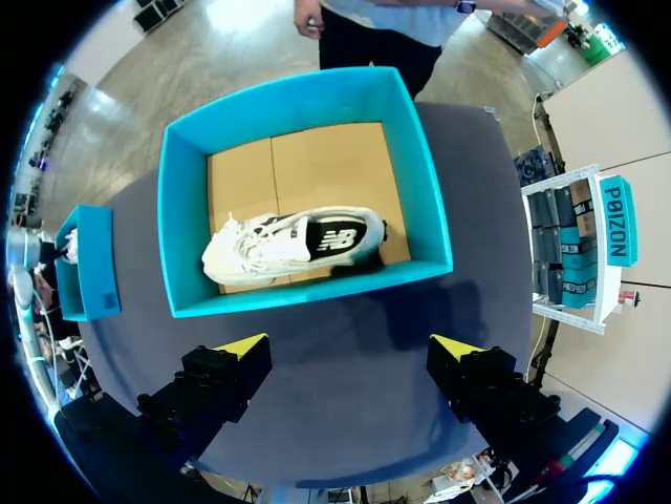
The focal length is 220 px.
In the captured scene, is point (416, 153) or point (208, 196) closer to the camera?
point (416, 153)

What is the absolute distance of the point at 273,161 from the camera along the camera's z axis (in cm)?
35.7

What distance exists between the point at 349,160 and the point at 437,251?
0.735 feet

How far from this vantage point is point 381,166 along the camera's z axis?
36.6 cm

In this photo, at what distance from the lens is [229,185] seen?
35.3cm

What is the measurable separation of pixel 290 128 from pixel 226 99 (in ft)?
0.47

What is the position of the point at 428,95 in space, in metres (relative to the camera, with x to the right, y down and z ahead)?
(0.540, -1.129, 1.151)

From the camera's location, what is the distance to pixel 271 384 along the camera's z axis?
0.37 meters

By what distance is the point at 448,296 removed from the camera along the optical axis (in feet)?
1.25

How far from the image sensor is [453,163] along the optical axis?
0.38 m

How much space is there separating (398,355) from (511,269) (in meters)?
0.30

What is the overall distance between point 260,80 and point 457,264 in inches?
67.23

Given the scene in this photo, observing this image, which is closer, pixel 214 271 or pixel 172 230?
pixel 172 230

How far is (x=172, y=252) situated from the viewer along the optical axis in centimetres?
24.0

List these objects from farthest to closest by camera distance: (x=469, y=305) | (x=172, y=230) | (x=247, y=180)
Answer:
(x=469, y=305) > (x=247, y=180) > (x=172, y=230)

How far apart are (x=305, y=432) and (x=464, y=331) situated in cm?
41.2

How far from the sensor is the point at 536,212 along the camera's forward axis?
1.01 meters

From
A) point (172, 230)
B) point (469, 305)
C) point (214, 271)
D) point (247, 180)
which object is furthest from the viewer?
point (469, 305)

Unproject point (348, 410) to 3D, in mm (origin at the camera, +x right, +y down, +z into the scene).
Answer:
(-4, 313, 379)

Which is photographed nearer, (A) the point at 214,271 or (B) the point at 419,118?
(A) the point at 214,271

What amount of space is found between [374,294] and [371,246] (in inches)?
5.34

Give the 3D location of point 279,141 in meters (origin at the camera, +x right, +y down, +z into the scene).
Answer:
(-0.132, -0.218, 0.355)

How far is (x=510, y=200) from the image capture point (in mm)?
383
